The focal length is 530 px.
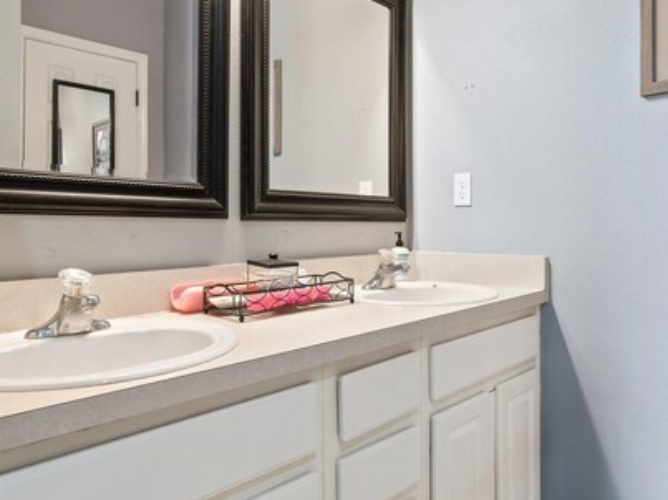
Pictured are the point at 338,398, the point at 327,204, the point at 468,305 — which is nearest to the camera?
the point at 338,398

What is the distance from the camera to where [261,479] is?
2.85ft

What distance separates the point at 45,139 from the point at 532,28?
137cm

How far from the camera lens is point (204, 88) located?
1365 millimetres

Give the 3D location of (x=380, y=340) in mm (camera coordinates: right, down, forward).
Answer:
(94, 177, 1049)

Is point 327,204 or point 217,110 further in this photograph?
point 327,204

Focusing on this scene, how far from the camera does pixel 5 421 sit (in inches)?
24.2

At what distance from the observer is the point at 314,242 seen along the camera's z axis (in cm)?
167

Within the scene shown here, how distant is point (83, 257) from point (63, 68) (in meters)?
0.41

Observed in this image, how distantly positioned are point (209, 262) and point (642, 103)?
4.04 feet

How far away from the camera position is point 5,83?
1086 millimetres

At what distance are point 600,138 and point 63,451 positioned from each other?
145 centimetres

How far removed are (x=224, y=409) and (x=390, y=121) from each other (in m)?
1.33

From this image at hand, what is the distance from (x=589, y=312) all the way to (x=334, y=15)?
1.21 meters

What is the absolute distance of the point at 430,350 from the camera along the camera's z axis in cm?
119

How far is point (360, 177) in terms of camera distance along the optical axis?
71.0 inches

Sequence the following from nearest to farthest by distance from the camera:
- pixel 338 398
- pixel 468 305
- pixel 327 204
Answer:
pixel 338 398 → pixel 468 305 → pixel 327 204

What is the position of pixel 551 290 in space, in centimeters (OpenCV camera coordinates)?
(66, 12, 158)

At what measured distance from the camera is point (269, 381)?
2.92ft

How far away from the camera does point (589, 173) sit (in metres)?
1.48

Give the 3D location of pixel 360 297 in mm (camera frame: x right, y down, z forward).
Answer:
(78, 132, 1495)

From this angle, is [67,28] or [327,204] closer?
[67,28]

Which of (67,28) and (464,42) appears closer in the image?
(67,28)
